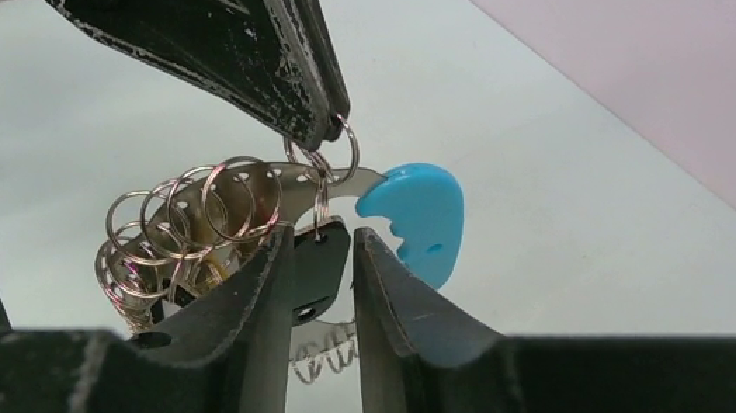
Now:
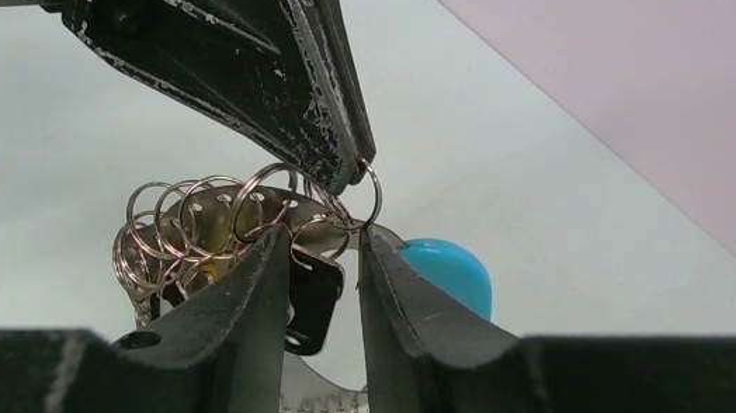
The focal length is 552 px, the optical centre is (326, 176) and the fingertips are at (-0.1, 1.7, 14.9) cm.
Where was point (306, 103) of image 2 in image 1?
[277, 60]
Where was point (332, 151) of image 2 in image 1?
[304, 106]
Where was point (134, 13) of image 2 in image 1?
out of view
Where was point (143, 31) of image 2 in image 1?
[122, 3]
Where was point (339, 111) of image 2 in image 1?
[308, 66]
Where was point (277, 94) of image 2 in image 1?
[249, 55]
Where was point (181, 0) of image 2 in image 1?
out of view
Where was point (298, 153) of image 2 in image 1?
[273, 112]
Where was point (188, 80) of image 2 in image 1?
[166, 47]
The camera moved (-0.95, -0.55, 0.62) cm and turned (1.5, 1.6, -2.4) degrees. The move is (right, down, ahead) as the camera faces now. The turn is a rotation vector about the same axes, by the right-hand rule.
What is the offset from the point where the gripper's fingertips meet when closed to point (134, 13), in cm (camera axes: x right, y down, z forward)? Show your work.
In image 1: out of view, so can't triangulate
Estimated depth ≈ 14.9 cm
Right of the camera = (x - centre x) * depth / focal length = (134 - 326) * 14.9 / 552 = -5.2 cm
Down from the camera = (y - centre y) * depth / focal length = (13 - 176) * 14.9 / 552 = -4.4 cm
Offset = (right, down, depth) - fingertips = (-5.2, -4.4, 14.9) - (-0.1, 1.7, 14.9) = (-5.1, -6.1, 0.0) cm
Between the fingers? no
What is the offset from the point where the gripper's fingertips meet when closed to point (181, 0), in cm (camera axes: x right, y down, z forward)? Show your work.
In image 1: out of view, so can't triangulate
Estimated depth ≈ 13.8 cm
Right of the camera = (x - centre x) * depth / focal length = (181 - 326) * 13.8 / 552 = -3.6 cm
Down from the camera = (y - centre y) * depth / focal length = (0 - 176) * 13.8 / 552 = -4.4 cm
Offset = (right, down, depth) - fingertips = (-3.6, -4.4, 13.8) - (-0.1, 1.7, 14.9) = (-3.5, -6.1, -1.1) cm
Between the fingers? no
